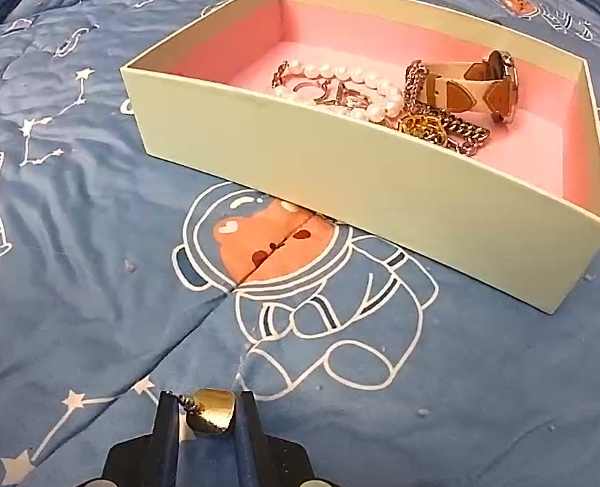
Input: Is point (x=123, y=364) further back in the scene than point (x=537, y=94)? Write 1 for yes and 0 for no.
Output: 0
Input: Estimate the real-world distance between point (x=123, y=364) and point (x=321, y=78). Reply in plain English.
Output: Best guess: 0.197 m.
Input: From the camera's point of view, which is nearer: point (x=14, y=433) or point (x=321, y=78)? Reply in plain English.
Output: Point (x=14, y=433) is closest.
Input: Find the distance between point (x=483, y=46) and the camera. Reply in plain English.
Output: Approximately 0.230 m.
